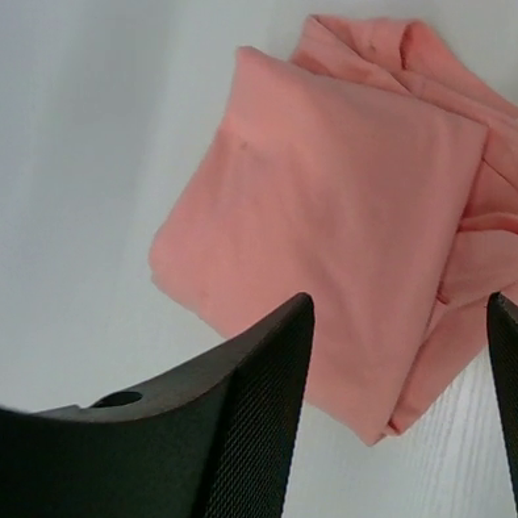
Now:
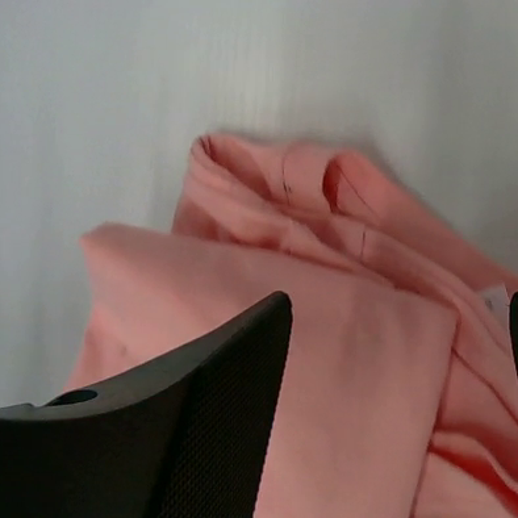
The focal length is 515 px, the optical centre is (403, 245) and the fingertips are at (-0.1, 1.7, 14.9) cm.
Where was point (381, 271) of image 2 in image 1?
[435, 102]
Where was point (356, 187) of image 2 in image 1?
[422, 50]
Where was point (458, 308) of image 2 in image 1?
[488, 124]
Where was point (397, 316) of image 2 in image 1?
[446, 127]
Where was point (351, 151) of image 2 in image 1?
[421, 22]
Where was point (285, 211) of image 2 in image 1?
[371, 60]
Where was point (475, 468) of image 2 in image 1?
[496, 225]
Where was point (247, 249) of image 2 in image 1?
[343, 81]
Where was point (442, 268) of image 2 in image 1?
[478, 103]
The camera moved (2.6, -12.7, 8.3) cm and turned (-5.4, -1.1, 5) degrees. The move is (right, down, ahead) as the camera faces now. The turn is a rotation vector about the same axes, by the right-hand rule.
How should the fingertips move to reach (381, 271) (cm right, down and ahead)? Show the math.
Match in image 1: (435, 102)
Lens distortion: small
With the camera's turn undone = (435, 102) rotated by (5.4, 1.1, -5) degrees = (431, 45)
Shift in y = 45 - 271 = -226 px
Pixels from centre = 45 - 245 = -200 px
Depth = (focal length × move down - pixels from centre × move ahead) / shift = (515 × (-12.7) - (-200) × 8.3) / (-226) = (-6540.5 - (-1660)) / (-226) = -4880.5 / (-226) = 21.6 cm
Right of the camera = (x - centre x) × depth / focal length = (381 - 403) × 21.6 / 515 = -0.9 cm
Down from the camera = (y - centre y) × depth / focal length = (271 - 245) × 21.6 / 515 = 1.1 cm
Offset = (right, down, depth) - fingertips = (-0.9, 1.1, 21.6) - (-0.1, 1.7, 14.9) = (-0.8, -0.6, 6.7) cm
Between the fingers? no
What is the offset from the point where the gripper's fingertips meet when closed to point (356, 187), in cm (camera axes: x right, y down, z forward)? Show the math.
Match in image 1: (422, 50)
Lens distortion: small
With the camera's turn undone = (422, 50) rotated by (5.4, 1.1, -5) degrees = (413, -9)
Shift in y = -9 - 187 = -196 px
Pixels from centre = -9 - 245 = -254 px
Depth = (focal length × move down - pixels from centre × move ahead) / shift = (515 × (-12.7) - (-254) × 8.3) / (-196) = (-6540.5 - (-2108.2)) / (-196) = -4432.3 / (-196) = 22.6 cm
Right of the camera = (x - centre x) × depth / focal length = (356 - 403) × 22.6 / 515 = -2.1 cm
Down from the camera = (y - centre y) × depth / focal length = (187 - 245) × 22.6 / 515 = -2.5 cm
Offset = (right, down, depth) - fingertips = (-2.1, -2.5, 22.6) - (-0.1, 1.7, 14.9) = (-2.0, -4.2, 7.7) cm
Between the fingers? no
